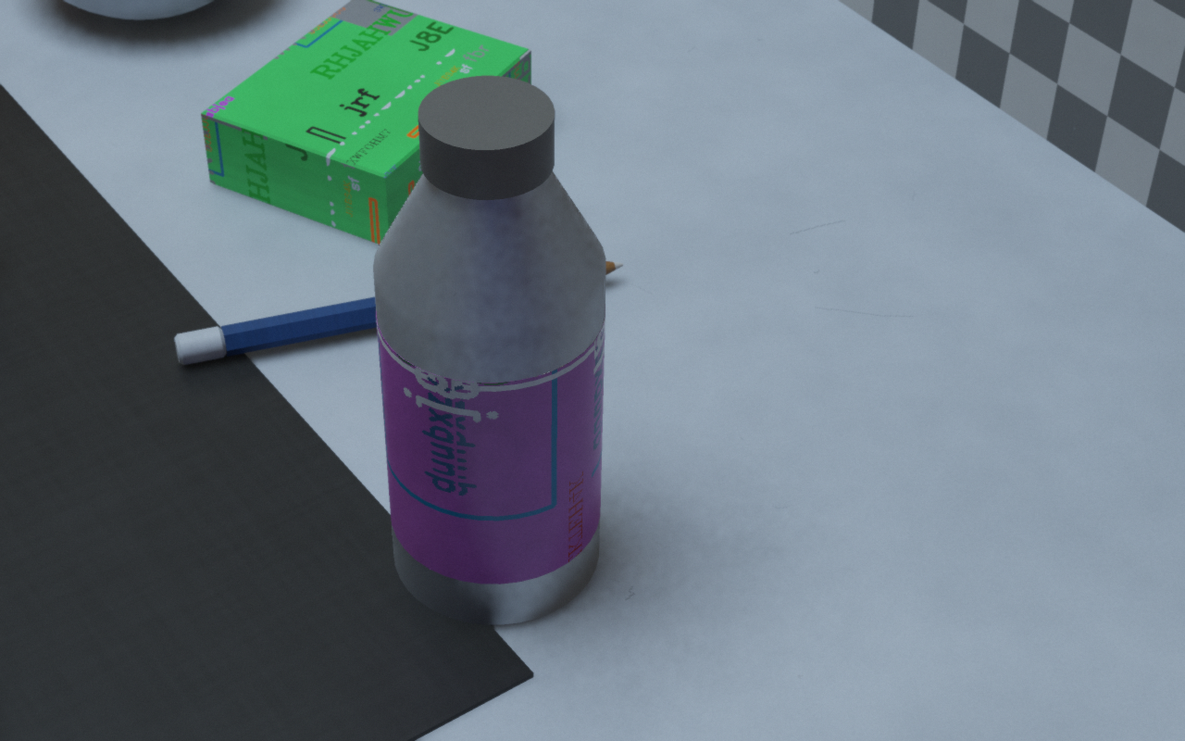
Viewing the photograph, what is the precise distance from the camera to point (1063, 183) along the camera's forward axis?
2.136 ft

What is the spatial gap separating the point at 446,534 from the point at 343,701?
0.156 feet

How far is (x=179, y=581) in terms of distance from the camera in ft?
1.656

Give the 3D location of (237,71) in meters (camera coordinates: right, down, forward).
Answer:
(-0.127, -0.107, 0.697)

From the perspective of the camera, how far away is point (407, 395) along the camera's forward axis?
0.455m

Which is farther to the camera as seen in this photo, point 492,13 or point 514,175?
point 492,13

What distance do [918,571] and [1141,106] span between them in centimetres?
20.0

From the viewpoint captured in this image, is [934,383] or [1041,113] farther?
[1041,113]

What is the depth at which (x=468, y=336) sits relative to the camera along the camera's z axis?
0.434 m

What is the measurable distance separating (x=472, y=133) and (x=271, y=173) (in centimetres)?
21.8

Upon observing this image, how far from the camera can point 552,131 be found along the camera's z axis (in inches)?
16.79

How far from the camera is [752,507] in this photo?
0.531 meters

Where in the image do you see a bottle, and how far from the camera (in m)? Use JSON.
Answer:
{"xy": [492, 362], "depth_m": 0.439}

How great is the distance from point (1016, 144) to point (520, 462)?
0.282 m

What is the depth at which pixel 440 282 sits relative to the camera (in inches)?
17.06

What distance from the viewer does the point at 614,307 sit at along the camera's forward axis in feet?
1.958

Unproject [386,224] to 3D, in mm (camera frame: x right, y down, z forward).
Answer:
(-64, -46, 611)

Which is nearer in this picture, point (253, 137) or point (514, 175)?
point (514, 175)
